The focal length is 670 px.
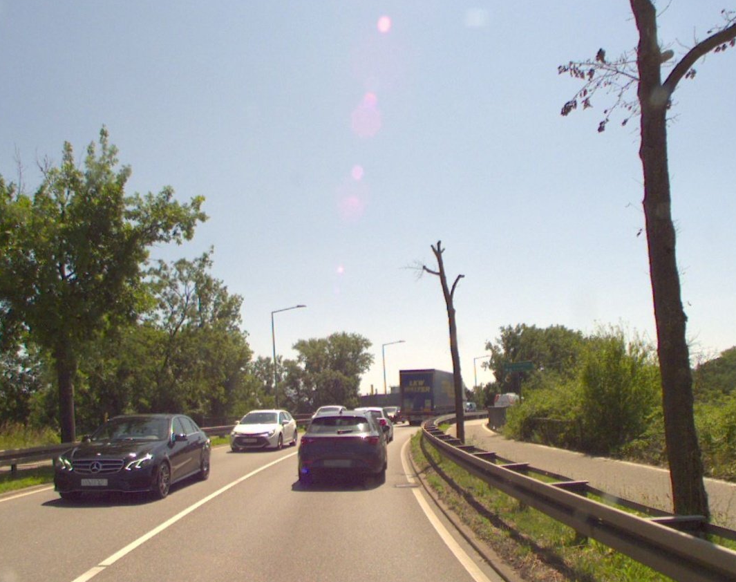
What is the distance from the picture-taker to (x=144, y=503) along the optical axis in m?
10.3

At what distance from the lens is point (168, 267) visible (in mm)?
35096

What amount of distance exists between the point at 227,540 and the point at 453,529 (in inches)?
106

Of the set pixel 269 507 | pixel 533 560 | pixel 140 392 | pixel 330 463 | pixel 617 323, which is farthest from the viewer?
pixel 140 392

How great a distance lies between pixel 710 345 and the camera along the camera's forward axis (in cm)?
2473

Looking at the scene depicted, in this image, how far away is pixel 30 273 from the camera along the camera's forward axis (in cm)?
1581

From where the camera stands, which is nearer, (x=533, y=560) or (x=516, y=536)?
(x=533, y=560)

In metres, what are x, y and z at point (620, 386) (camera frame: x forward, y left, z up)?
(15.44, -5.60, -2.16)

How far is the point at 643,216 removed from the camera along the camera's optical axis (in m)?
5.94

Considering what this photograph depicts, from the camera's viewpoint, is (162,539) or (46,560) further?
(162,539)

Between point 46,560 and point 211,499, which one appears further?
point 211,499

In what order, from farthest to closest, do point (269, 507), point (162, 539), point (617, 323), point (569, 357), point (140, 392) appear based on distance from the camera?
1. point (140, 392)
2. point (569, 357)
3. point (617, 323)
4. point (269, 507)
5. point (162, 539)

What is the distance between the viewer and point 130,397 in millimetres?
28599

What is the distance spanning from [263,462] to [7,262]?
8.01 m

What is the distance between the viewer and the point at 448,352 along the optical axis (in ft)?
57.4

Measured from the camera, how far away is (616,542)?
178 inches

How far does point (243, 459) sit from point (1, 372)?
2307cm

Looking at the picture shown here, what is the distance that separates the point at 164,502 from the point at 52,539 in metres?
3.22

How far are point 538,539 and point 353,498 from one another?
4.65 metres

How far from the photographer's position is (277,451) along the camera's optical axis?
21909 mm

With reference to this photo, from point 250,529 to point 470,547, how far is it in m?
2.79

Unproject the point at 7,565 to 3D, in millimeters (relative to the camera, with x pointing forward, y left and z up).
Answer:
(6104, 3618, -2685)

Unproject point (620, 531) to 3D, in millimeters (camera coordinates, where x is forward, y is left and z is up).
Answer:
(4573, -1726, -1643)
